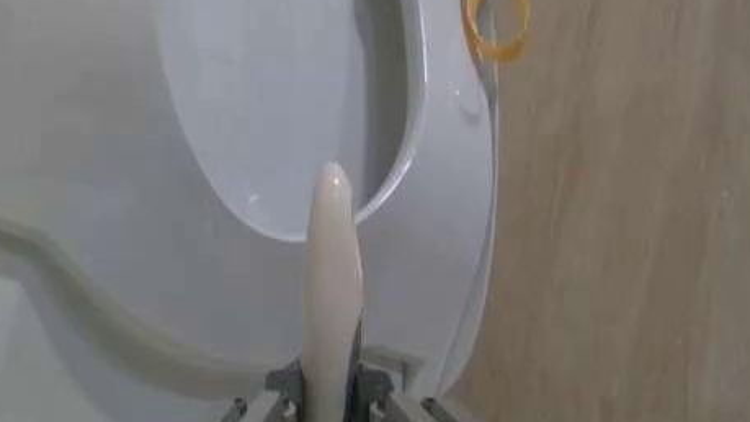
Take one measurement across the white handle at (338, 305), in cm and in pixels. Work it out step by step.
True size ≈ 2.1 cm
Edges: (305, 304), (363, 307)
Size in pixels = √((363 - 305)² + (307 - 304)²) = 58 px
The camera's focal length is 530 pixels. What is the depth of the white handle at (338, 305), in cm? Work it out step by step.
Depth = focal length × true size / size in pixels = 530 × 2.1 / 58 = 19.2 cm
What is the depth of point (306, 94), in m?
0.389
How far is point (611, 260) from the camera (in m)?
0.610
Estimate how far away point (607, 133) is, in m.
0.656
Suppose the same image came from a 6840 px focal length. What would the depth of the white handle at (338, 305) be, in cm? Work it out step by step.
Depth = focal length × true size / size in pixels = 6840 × 2.1 / 58 = 247.7 cm
